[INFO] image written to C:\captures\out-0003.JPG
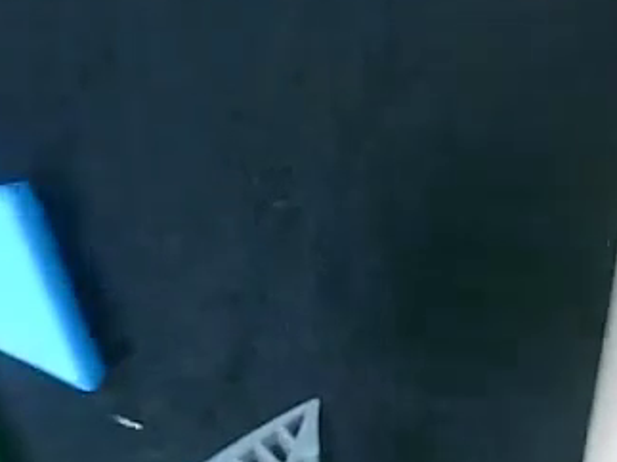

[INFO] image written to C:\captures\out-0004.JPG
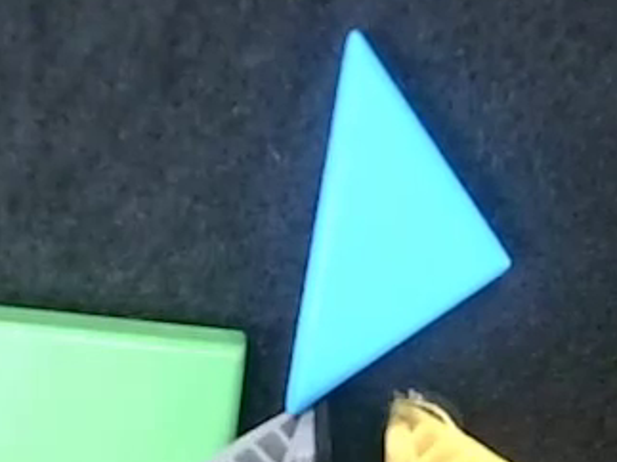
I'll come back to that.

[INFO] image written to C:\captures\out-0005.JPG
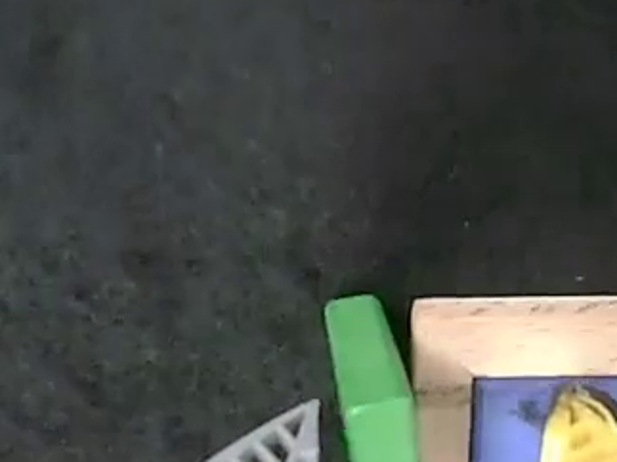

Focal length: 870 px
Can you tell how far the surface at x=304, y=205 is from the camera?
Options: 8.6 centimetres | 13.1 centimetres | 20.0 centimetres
13.1 centimetres

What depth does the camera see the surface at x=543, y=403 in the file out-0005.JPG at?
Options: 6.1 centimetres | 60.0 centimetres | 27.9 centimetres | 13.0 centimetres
13.0 centimetres

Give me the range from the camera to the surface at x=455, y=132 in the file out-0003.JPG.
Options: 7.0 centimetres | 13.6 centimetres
13.6 centimetres

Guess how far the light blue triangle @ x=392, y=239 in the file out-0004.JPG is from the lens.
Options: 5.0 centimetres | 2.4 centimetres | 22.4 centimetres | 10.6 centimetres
10.6 centimetres

